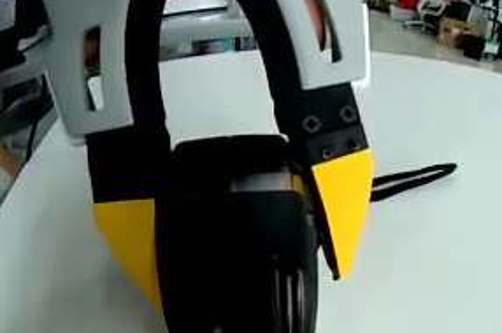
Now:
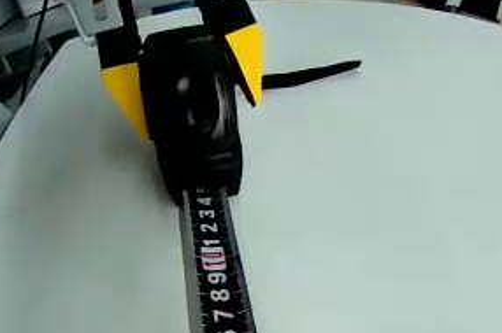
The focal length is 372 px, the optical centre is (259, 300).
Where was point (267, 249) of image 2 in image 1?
out of view
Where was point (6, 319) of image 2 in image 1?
out of view
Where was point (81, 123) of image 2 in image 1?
[87, 223]
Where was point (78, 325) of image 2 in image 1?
out of view
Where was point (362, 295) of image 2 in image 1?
out of view
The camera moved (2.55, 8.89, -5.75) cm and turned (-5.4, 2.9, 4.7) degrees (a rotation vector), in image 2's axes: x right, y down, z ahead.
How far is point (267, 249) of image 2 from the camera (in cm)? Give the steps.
Same point in image 1: out of view, so can't triangulate
Depth ≈ 17.9 cm
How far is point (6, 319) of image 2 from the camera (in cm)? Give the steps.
Same point in image 1: out of view, so can't triangulate
Depth ≈ 16.2 cm
